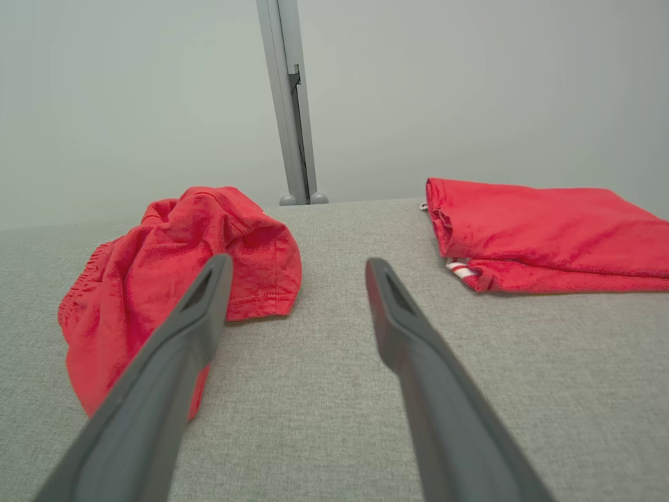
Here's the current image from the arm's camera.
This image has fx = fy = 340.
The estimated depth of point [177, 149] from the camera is 69.0 centimeters.
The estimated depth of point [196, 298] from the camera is 8.6 centimeters.
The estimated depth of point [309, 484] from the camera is 17.9 centimeters.
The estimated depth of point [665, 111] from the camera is 60.0 centimeters.
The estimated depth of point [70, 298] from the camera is 22.6 centimeters.
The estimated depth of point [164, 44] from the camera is 57.7 centimeters.
